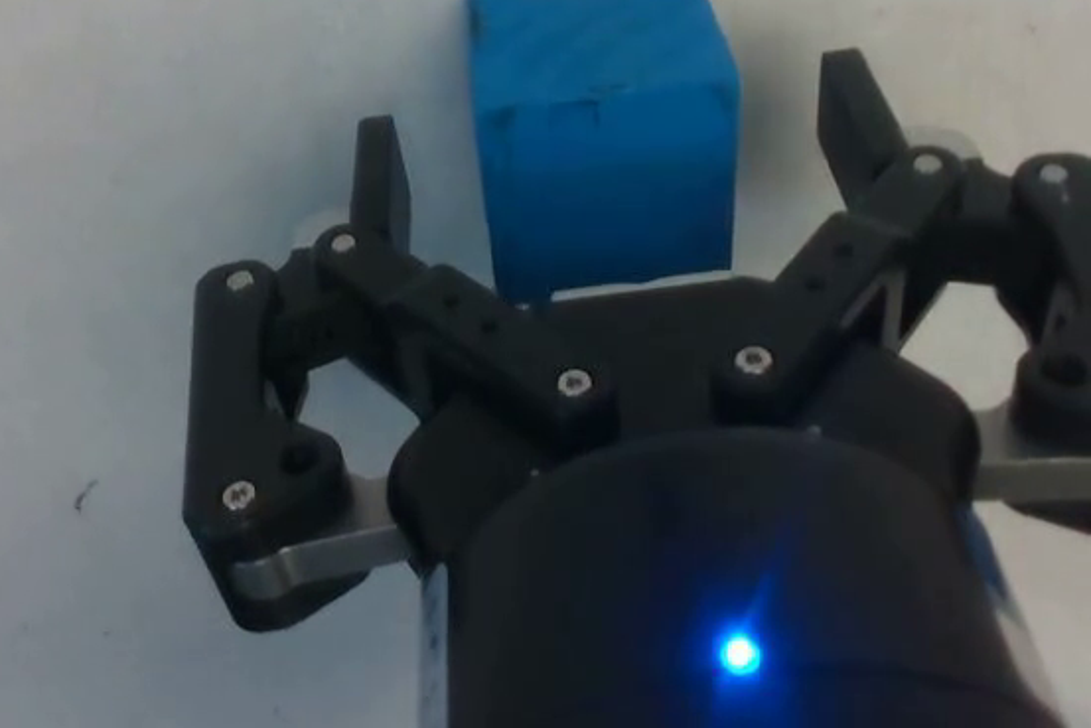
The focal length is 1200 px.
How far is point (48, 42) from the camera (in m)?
0.261
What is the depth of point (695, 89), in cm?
21.5
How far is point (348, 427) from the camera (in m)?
0.338
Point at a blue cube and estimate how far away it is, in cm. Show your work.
Pixel: (606, 81)
Opposite edges: (477, 148), (739, 113)
Size in pixels = √((739 − 477)² + (148 − 113)²) = 264 px
Real size ≈ 4.8 cm
Distance = focal length × real size ÷ size in pixels = 1200 × 4.8 ÷ 264 = 21.8 cm
